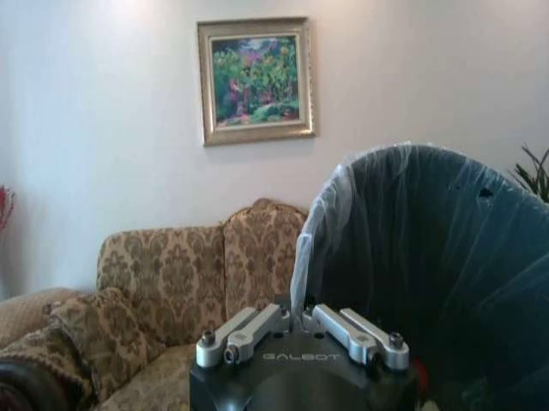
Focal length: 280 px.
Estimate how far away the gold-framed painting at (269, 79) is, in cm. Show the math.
Real span ≈ 76.9 cm
Opposite edges: (202, 83), (311, 77)
Apparent span = √((311 - 202)² + (83 - 77)²) = 109 px
Depth = focal length · real span / apparent span = 280 · 76.9 / 109 = 197.5 cm
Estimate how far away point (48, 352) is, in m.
1.09
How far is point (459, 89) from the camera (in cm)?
208.0
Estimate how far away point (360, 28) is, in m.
2.03
